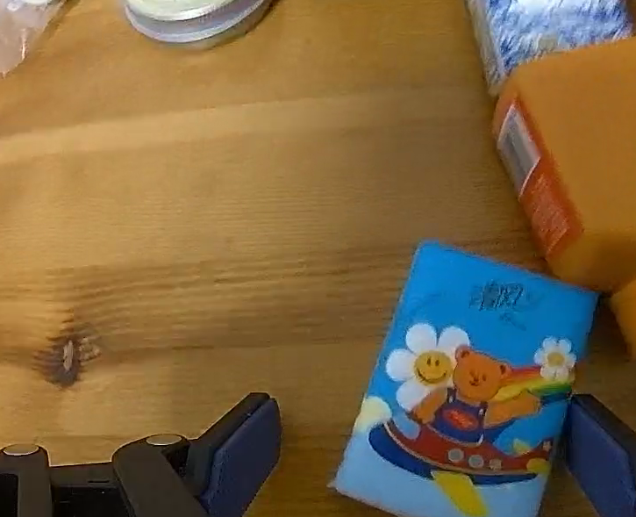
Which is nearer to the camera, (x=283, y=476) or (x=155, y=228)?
(x=283, y=476)

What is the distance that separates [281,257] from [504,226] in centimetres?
6.4

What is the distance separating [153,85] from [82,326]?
80 mm

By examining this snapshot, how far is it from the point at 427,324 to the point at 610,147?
0.204 feet

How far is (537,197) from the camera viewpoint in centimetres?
16.0

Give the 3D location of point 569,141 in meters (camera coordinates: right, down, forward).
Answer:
(0.060, -0.028, 0.147)

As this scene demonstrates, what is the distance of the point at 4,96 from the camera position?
212 mm

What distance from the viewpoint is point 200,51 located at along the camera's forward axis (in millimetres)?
208

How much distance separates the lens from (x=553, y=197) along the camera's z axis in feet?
0.496

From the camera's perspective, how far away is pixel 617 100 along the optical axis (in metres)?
0.149

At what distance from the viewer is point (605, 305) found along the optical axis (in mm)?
169

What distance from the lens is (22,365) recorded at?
0.182 m

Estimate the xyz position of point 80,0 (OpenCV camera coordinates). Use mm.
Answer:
(-92, -95, 222)

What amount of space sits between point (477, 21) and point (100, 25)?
131 mm

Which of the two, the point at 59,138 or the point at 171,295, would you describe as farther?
the point at 59,138

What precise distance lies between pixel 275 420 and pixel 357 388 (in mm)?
34

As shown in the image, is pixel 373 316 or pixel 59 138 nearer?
pixel 373 316

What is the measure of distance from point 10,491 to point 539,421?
0.368 feet

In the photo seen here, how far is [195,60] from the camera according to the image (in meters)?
0.207

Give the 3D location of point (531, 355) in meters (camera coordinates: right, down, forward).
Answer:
(0.050, 0.023, 0.147)

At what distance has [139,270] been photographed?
0.613ft
